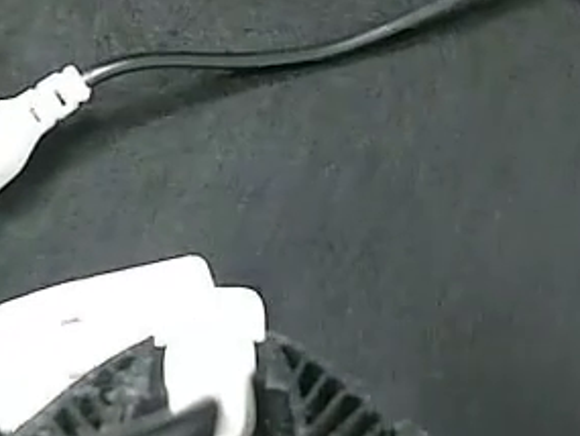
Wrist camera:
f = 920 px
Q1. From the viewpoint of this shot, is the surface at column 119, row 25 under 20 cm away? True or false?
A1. False

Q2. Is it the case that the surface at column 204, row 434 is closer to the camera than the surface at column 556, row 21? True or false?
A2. True

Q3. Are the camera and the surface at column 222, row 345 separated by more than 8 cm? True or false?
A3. True

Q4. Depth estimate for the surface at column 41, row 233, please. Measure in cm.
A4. Around 21.9 cm

